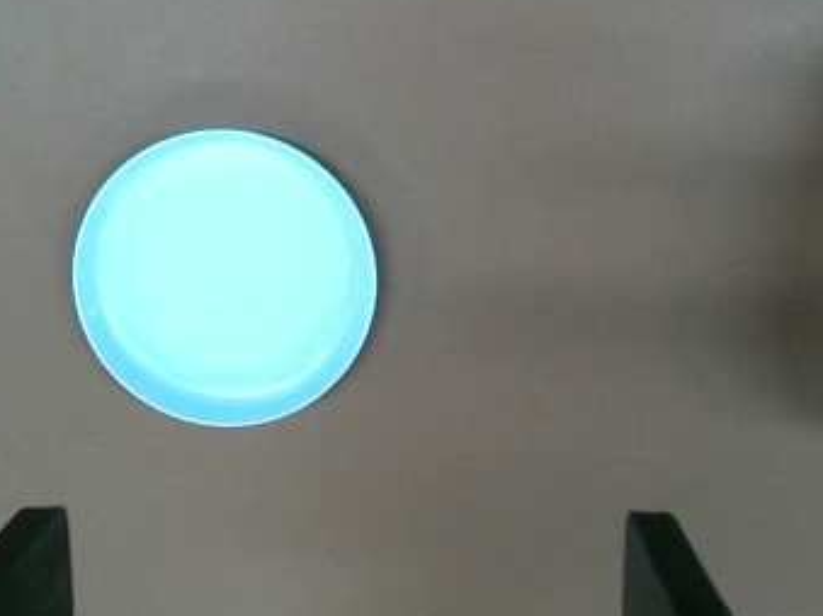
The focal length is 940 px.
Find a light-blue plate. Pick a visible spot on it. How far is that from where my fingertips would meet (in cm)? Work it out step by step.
Where the fingertips would meet: at (346, 564), depth ≈ 16.4 cm
Light-blue plate: at (222, 248), depth ≈ 58.8 cm
Forward = object depth − fingertip depth = 58.8 − 16.4 = 42.4 cm
Right of the fingertips ≈ -10.4 cm
Down from the fingertips ≈ -3.8 cm
Straight-line distance = √(forward² + right² + down²) = √(42.4² + (-10.4)² + (-3.8)²) = 43.8 cm
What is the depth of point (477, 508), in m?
0.617
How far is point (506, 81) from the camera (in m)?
0.578
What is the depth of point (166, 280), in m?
0.591
